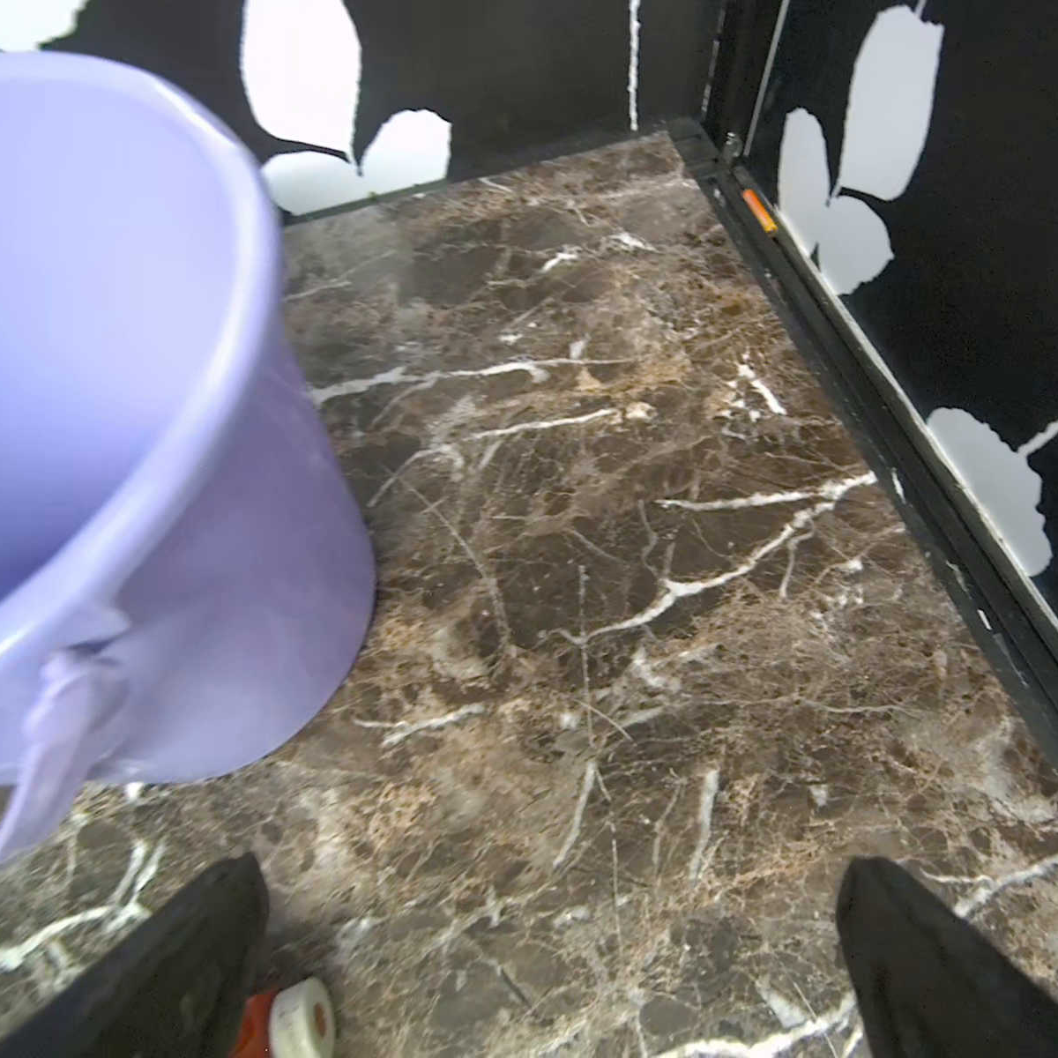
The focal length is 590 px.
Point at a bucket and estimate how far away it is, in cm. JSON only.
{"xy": [44, 578], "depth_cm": 11.1}
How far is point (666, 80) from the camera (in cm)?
45.2
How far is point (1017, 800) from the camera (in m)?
0.253
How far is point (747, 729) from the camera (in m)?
0.269
